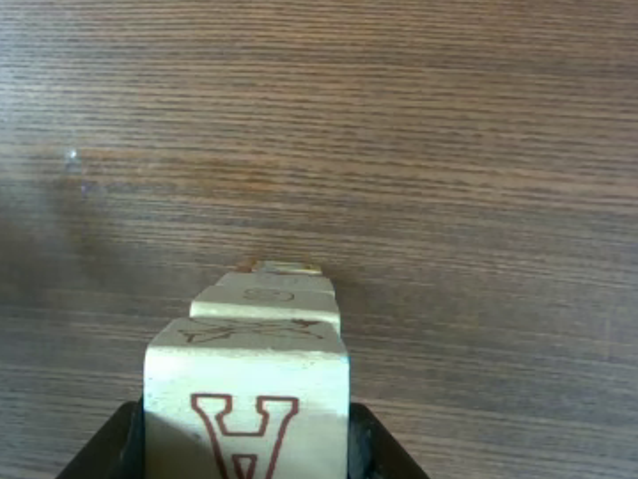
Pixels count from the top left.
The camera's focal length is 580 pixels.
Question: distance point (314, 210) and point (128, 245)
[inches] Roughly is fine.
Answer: 3

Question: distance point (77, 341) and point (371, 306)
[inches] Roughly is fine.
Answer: 5

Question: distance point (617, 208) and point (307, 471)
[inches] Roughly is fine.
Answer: 8

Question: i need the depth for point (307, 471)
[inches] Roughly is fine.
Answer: 3

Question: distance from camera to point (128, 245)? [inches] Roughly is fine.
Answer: 9

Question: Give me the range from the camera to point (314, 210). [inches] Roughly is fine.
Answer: 9

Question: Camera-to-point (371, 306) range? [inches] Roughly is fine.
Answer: 9

